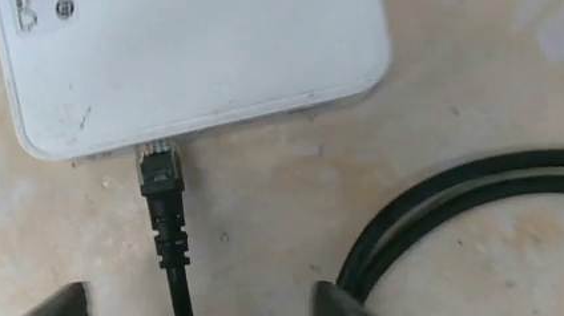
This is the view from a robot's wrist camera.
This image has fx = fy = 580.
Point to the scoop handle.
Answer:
I don't see the scoop handle anywhere in the frame.
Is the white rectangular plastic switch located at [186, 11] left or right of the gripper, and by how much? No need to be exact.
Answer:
Should be 4 millimetres to the left.
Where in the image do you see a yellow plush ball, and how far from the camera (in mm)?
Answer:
I can't spot any yellow plush ball.
